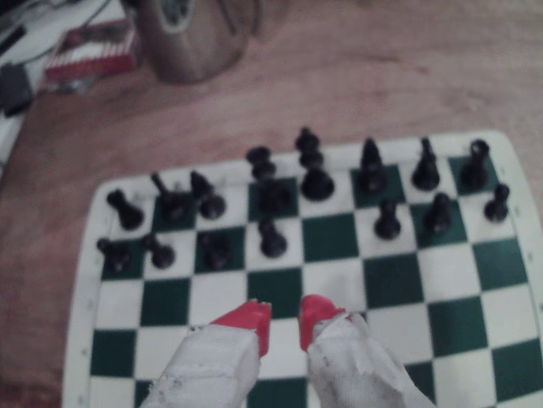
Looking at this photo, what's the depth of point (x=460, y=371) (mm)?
218

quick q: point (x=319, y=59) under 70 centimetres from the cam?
Yes.

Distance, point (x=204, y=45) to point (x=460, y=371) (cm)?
31.1

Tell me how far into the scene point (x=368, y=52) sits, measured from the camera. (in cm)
37.4

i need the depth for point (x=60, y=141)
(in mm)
397

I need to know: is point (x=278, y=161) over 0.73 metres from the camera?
No.

